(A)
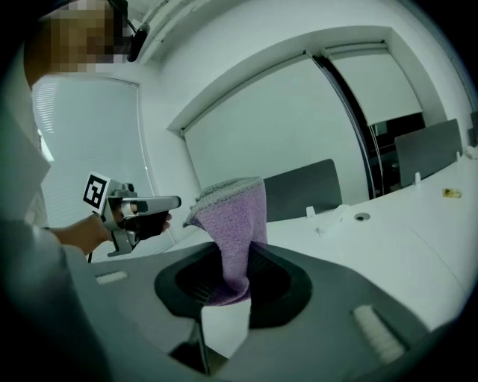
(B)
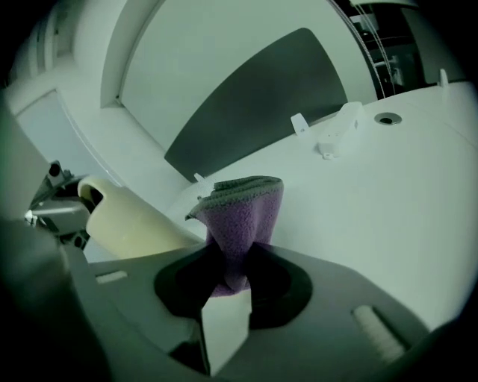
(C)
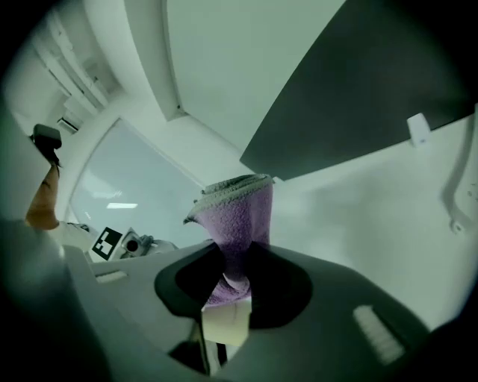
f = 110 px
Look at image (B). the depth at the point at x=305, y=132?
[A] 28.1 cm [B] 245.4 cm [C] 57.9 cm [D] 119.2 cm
[A] 28.1 cm

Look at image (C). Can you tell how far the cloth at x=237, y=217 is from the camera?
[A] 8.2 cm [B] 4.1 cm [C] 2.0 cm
[A] 8.2 cm

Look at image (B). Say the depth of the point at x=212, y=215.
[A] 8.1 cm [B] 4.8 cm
[A] 8.1 cm

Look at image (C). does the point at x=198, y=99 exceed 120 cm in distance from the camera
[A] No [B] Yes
[A] No

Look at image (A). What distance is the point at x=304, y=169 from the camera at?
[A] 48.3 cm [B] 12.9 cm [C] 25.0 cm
[A] 48.3 cm

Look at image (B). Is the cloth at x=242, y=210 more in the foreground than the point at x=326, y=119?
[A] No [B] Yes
[B] Yes

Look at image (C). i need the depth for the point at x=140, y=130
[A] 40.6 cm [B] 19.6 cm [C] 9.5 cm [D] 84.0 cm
[D] 84.0 cm

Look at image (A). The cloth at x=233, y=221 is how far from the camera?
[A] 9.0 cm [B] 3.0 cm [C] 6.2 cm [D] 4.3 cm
[A] 9.0 cm

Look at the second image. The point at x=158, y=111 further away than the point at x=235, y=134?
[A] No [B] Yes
[B] Yes

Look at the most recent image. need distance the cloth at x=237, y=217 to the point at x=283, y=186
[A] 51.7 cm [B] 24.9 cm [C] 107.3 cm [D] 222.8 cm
[A] 51.7 cm

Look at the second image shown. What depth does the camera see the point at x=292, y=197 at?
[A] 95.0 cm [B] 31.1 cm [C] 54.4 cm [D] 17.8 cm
[D] 17.8 cm

